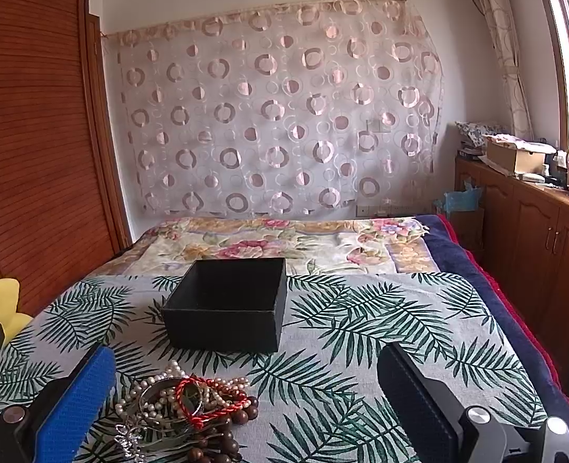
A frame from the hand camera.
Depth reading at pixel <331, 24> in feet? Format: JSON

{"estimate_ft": 5.9}

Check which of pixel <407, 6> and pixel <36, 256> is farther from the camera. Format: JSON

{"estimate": "pixel <407, 6>"}

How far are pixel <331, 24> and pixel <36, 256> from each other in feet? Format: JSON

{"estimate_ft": 6.9}

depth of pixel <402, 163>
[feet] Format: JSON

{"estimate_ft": 6.8}

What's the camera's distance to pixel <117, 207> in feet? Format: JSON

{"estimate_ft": 4.7}

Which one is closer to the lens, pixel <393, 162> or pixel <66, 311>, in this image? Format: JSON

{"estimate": "pixel <66, 311>"}

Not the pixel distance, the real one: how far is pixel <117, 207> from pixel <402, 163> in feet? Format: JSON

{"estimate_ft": 5.8}

